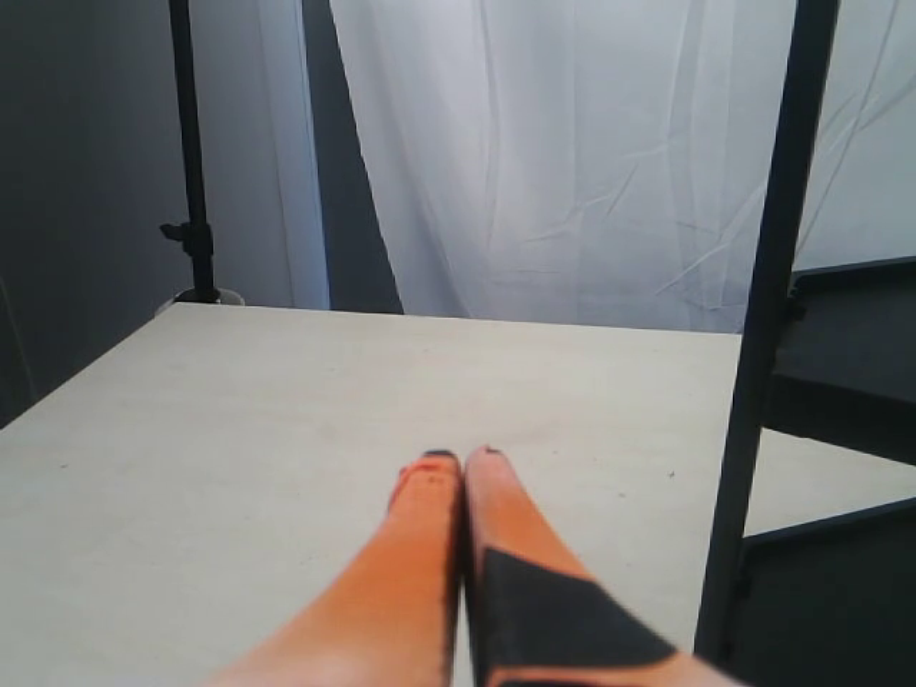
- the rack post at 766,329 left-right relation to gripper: right
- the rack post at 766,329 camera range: 24 cm
